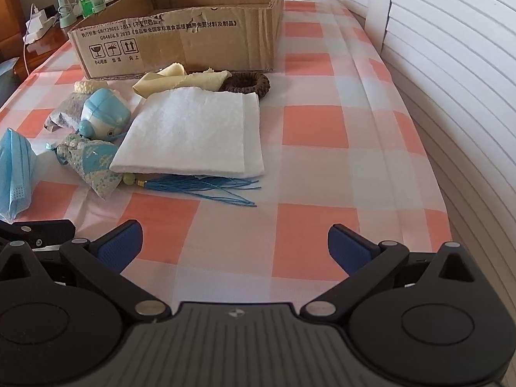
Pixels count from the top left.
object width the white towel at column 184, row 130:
11cm
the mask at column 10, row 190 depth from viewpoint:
18cm
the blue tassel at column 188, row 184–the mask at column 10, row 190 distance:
15cm
